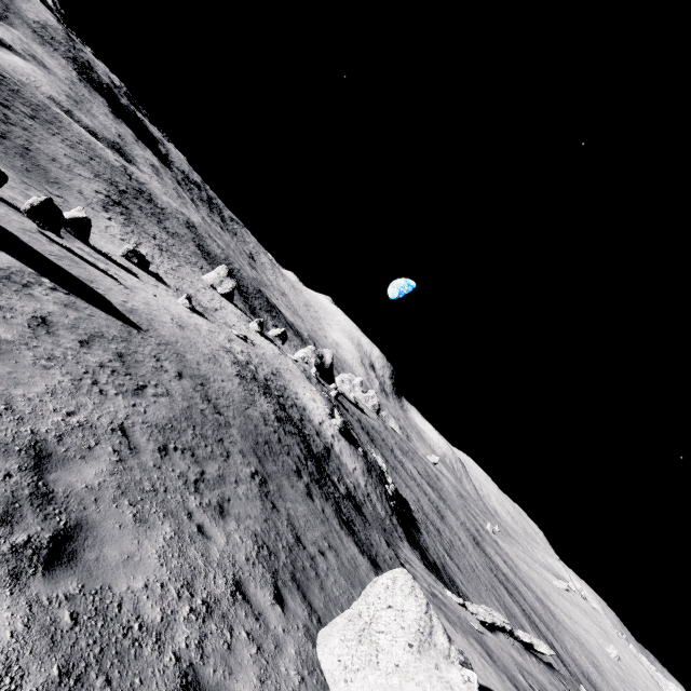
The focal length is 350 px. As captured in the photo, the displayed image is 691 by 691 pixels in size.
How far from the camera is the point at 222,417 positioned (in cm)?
1338

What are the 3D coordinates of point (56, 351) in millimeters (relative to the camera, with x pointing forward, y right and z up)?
(8281, -6923, -142)

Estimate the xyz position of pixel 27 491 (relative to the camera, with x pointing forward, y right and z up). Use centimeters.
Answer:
(477, -439, -202)

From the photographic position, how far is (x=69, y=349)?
881 centimetres

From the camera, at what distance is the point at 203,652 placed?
182 inches

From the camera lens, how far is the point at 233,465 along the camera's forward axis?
10805 millimetres

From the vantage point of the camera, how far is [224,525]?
25.1 feet

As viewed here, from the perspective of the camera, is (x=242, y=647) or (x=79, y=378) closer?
(x=242, y=647)

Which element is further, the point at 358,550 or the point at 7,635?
the point at 358,550

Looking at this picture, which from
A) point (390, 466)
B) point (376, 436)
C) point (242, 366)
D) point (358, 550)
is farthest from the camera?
point (376, 436)

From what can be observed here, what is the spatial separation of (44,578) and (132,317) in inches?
500

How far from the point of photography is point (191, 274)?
191 feet

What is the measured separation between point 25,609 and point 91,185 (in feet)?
208

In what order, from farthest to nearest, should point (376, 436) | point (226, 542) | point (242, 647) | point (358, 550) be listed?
1. point (376, 436)
2. point (358, 550)
3. point (226, 542)
4. point (242, 647)

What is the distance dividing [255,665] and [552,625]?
105 metres

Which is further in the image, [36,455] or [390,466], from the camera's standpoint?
[390,466]

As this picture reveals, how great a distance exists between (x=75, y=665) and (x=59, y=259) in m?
15.8

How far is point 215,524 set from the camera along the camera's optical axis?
7.44 meters

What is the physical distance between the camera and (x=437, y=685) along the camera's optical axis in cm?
569

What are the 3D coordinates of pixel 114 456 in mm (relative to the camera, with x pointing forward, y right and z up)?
(6738, -4496, -2158)

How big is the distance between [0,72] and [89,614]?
7839cm

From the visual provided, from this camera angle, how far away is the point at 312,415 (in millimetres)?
32969

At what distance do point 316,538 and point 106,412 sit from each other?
7443mm
